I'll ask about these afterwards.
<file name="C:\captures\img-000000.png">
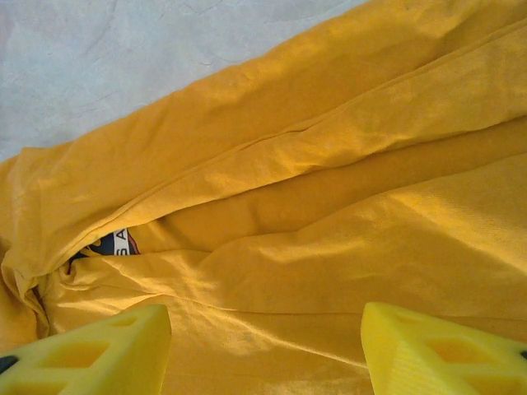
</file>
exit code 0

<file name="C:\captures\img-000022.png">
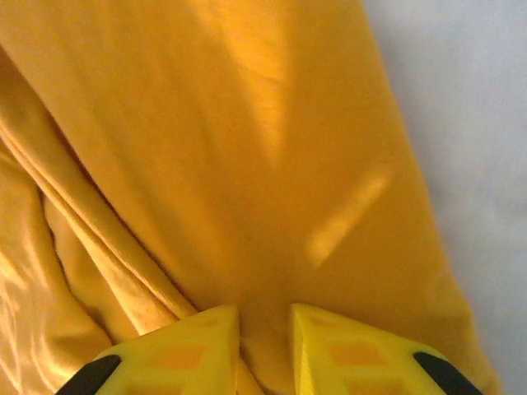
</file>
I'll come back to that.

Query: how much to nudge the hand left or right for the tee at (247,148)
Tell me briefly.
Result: My estimate is 0.5 cm to the left.
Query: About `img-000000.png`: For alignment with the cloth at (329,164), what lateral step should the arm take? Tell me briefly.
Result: My estimate is 3.8 cm to the right.
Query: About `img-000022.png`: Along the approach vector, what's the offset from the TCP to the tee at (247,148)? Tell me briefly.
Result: The tee at (247,148) is 1.1 cm ahead.
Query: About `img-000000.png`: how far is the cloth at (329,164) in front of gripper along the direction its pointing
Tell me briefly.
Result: Roughly 10.6 cm.
